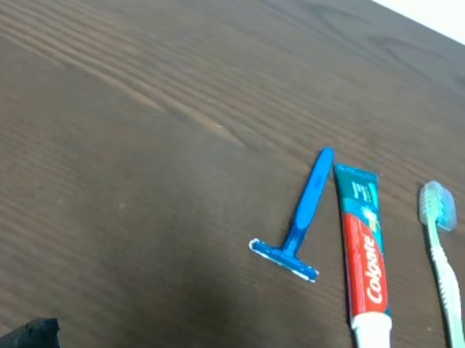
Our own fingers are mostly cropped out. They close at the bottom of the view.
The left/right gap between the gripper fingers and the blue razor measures 1.2 centimeters to the right.
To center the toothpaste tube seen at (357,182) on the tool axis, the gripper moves 6.8 centimeters to the right and 6.5 centimeters down.
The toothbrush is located 26.4 centimeters from the end effector's fingertips.
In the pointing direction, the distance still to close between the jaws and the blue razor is 14.5 centimeters.
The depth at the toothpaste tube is 31.6 centimeters.
